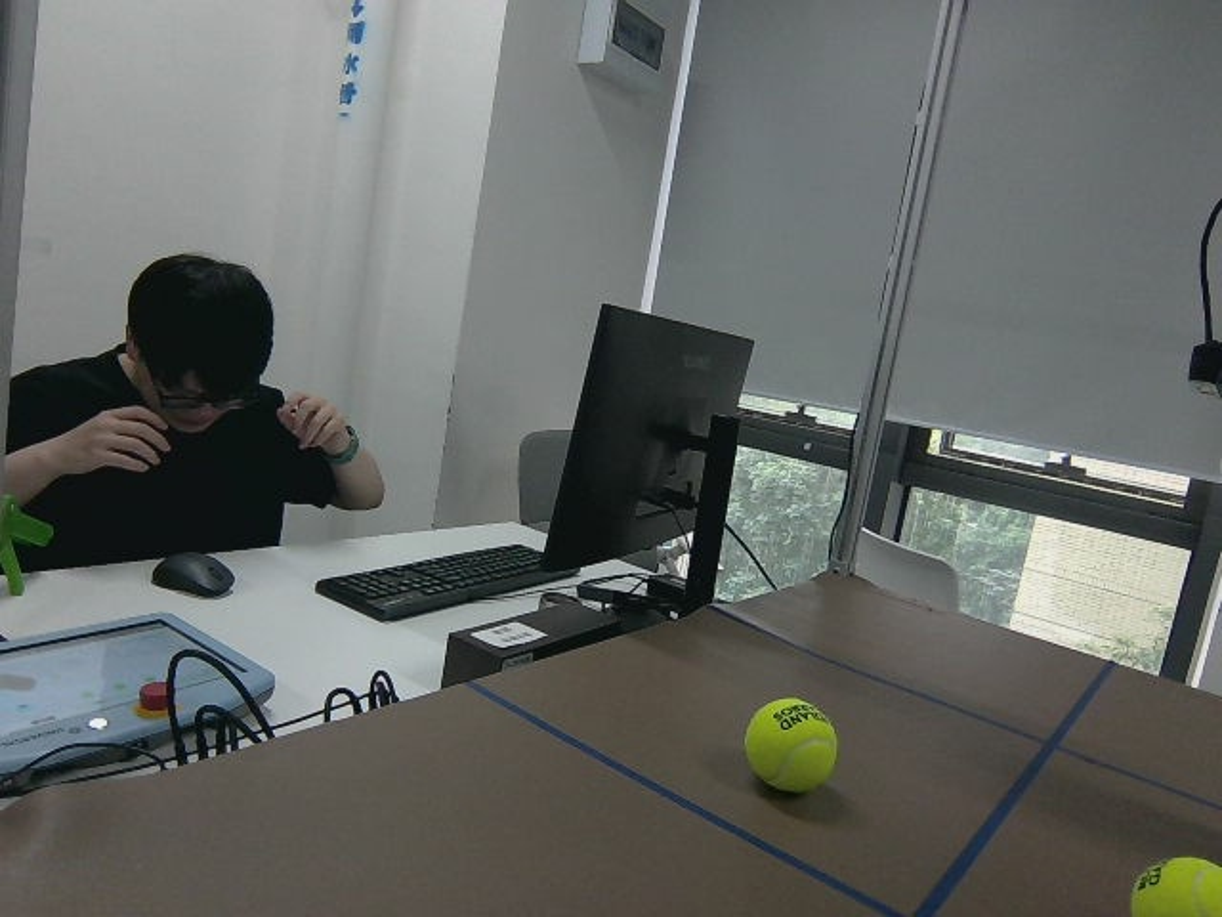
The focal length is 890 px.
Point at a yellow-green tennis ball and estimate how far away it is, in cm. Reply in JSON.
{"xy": [791, 734], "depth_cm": 65.2}
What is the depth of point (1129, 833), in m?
0.699
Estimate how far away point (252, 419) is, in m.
1.348
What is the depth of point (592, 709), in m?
0.756
